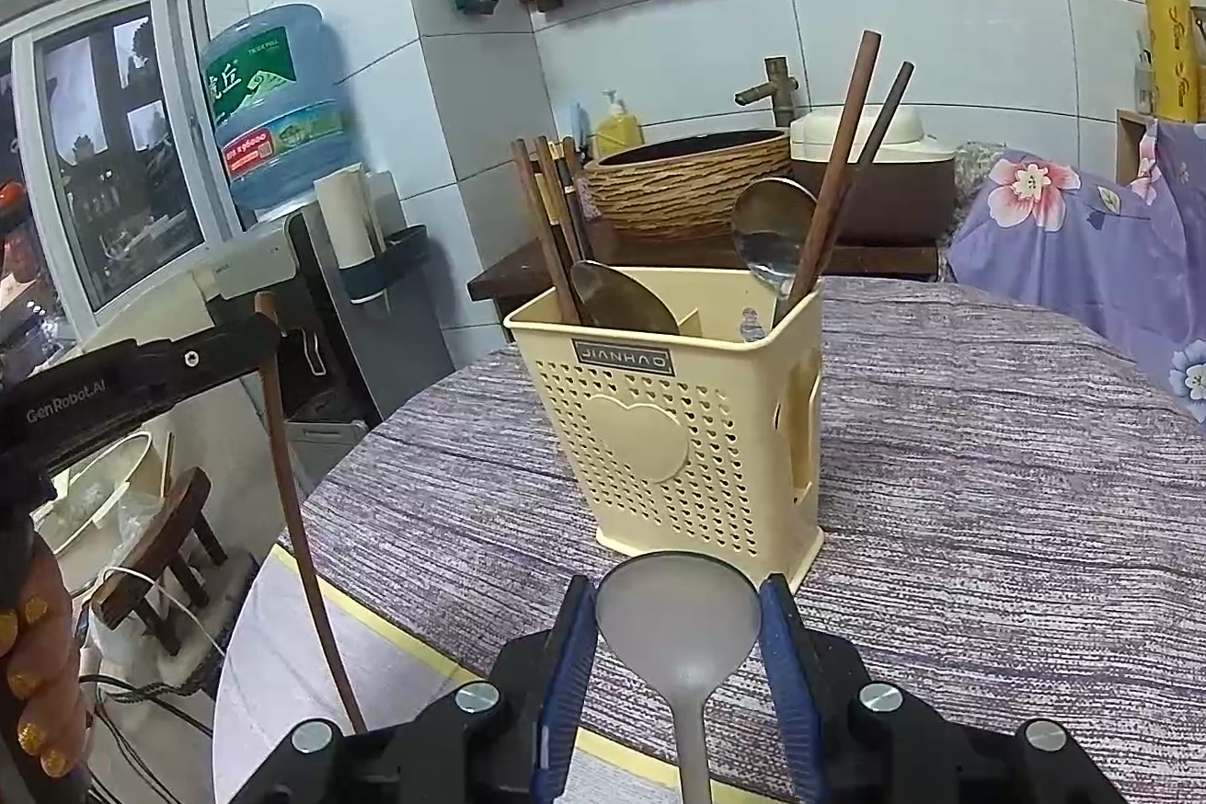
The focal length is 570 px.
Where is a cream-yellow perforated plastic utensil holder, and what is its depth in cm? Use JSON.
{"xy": [688, 437], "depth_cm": 24.2}
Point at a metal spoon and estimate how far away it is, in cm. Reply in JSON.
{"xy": [632, 304], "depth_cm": 22.5}
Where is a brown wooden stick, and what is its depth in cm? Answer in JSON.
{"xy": [837, 171], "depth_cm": 19.2}
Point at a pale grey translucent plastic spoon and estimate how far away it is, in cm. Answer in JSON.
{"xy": [678, 615], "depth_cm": 11.7}
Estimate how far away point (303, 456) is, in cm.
107.3
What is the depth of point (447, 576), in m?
0.351
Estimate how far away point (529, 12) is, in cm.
99.6
